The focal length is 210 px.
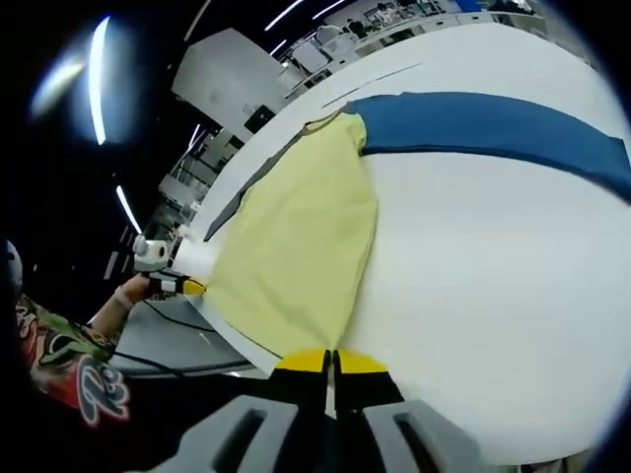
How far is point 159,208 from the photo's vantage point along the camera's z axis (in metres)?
4.146

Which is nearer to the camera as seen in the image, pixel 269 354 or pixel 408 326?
pixel 408 326

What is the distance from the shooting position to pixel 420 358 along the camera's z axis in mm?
91

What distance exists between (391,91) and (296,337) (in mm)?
386

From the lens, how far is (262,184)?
392mm

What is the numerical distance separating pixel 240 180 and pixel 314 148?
0.452 m

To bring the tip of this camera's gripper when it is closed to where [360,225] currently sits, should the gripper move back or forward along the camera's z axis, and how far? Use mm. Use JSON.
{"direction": "forward", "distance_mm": 36}

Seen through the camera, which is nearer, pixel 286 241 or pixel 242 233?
pixel 286 241

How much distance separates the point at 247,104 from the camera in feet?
7.150

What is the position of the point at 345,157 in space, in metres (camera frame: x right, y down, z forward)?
(0.021, -0.111, 0.224)

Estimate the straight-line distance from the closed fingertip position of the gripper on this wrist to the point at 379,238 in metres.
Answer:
0.073

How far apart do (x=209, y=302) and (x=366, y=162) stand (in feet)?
1.105

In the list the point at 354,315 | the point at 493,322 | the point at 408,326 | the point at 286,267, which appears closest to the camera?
the point at 493,322

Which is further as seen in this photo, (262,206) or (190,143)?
(190,143)

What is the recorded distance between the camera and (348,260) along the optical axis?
0.510ft

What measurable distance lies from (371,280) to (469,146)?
0.452 ft

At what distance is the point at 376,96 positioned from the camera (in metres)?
0.286

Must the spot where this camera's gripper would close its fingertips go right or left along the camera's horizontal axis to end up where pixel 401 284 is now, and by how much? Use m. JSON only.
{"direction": "right", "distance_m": 0.034}

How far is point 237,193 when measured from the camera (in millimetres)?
567

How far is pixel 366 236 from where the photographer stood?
0.154 meters

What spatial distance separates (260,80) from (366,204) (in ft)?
10.529

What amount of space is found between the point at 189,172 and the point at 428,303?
6.040 meters

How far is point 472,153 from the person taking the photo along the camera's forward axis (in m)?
0.122

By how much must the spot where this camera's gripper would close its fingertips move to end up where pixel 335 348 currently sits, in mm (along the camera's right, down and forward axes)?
(-6, 8, 0)

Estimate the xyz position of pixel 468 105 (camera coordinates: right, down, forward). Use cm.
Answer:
(14.9, -15.4, 14.0)

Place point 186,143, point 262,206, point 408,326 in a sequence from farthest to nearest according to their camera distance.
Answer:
point 186,143, point 262,206, point 408,326

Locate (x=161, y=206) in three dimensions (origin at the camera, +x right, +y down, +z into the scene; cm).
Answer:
(-444.8, -122.3, 416.1)
